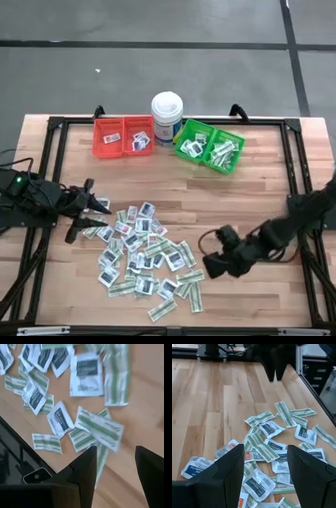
* **the green-and-white strip at [100, 429] offset left or right:** 1.5 cm left
* **the green-and-white strip at [100, 429] distance along gripper axis:** 9.4 cm
